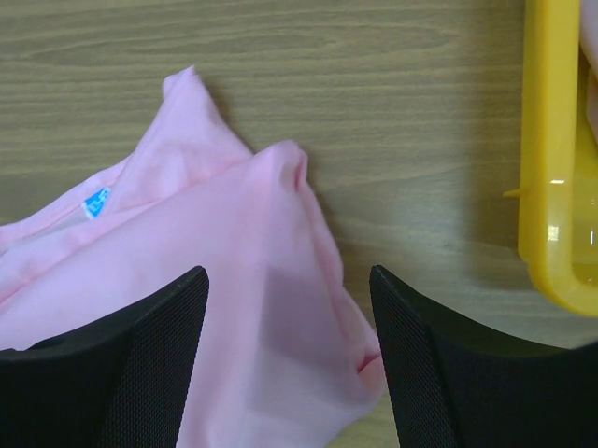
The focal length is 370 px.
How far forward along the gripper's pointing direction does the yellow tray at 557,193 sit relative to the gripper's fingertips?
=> ~1.7 centimeters
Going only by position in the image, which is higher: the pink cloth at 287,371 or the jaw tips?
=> The jaw tips
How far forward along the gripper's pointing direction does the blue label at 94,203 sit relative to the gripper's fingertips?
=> ~8.5 centimeters
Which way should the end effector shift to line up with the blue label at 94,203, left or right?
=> Left
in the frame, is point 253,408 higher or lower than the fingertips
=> Lower
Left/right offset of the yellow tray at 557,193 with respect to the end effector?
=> 10.4 centimeters to the right
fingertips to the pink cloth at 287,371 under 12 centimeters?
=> Yes
